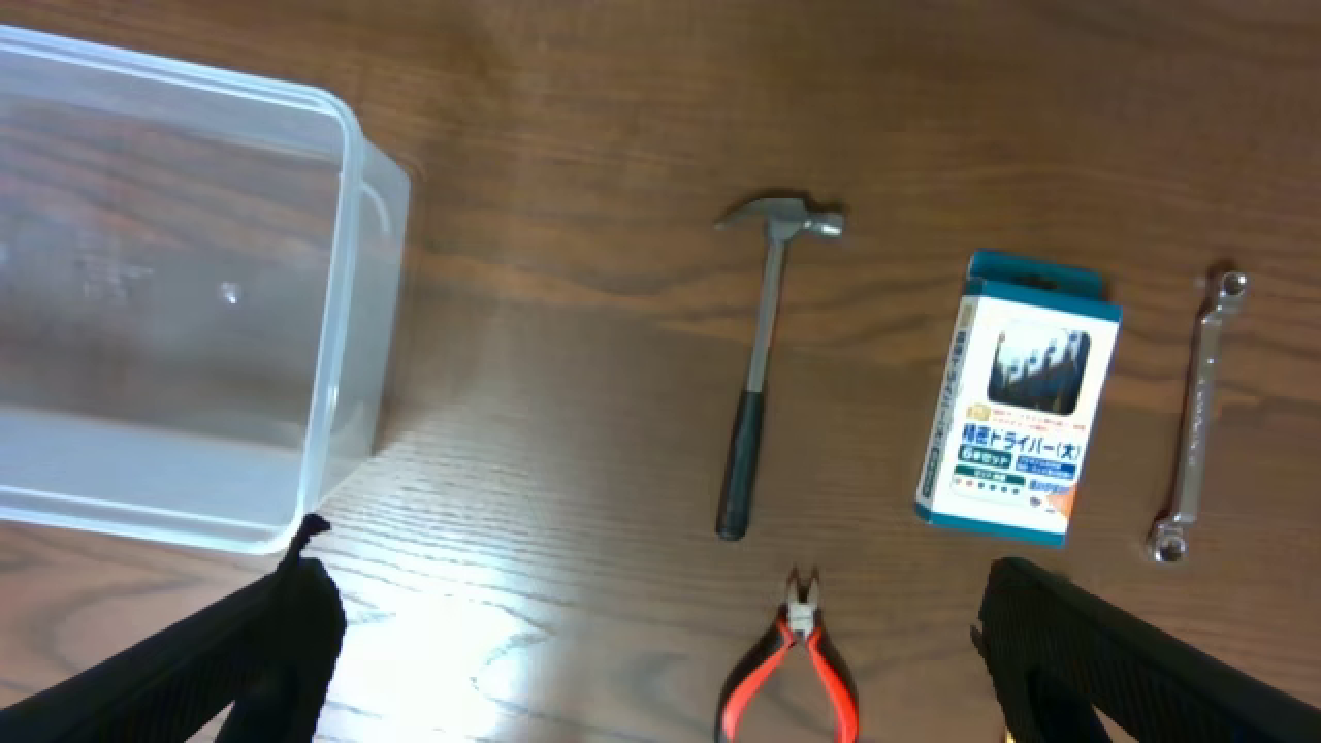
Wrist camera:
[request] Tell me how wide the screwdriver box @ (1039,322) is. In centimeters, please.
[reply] A gripper closing on the screwdriver box @ (1039,322) needs an opening of about 7.8 cm.
